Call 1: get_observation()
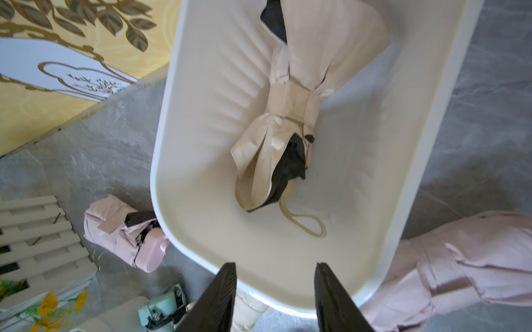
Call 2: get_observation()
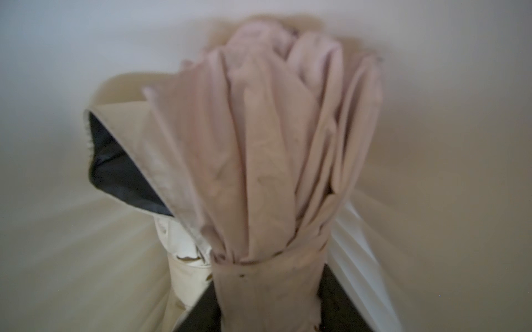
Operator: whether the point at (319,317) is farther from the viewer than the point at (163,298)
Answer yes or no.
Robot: No
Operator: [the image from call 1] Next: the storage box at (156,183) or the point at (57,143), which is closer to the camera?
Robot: The storage box at (156,183)
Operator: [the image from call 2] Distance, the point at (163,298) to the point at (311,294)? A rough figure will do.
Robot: 17 cm
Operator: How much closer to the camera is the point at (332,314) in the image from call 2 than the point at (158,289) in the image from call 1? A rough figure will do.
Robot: 26 cm
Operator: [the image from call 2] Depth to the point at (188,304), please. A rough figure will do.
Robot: 17 cm
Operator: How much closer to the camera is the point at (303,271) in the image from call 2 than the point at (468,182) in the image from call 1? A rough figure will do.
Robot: 12 cm
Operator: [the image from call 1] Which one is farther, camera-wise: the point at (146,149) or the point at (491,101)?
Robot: The point at (146,149)
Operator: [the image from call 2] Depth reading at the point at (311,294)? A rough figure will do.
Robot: 7 cm
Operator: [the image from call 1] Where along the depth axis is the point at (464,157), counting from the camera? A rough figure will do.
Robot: 19 cm
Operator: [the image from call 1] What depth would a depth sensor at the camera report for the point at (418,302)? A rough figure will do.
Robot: 15 cm
